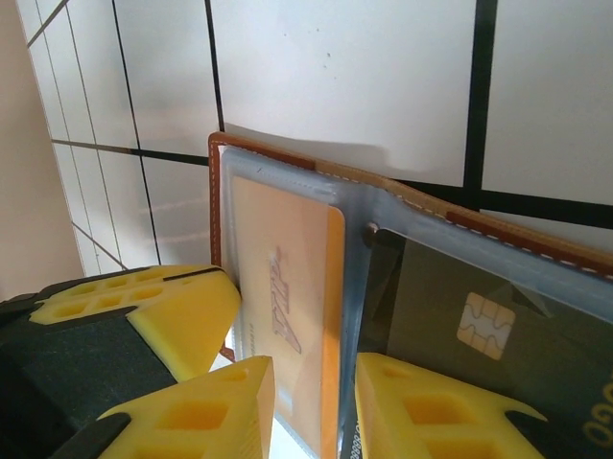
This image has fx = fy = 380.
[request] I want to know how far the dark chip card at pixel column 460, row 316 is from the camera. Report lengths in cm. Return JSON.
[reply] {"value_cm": 7.3}
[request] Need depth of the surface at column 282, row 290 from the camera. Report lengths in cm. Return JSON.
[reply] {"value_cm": 11.5}
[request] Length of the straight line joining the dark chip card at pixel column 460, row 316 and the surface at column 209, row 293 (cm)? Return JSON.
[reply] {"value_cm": 8.7}
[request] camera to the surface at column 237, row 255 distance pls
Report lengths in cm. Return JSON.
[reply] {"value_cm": 13.9}
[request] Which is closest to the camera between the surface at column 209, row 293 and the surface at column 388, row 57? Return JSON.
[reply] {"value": "surface at column 388, row 57"}
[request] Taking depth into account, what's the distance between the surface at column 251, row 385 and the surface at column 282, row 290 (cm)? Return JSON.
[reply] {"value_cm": 4.4}
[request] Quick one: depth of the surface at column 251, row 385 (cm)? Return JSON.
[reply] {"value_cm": 7.3}
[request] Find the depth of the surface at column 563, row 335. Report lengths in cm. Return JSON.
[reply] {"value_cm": 6.1}
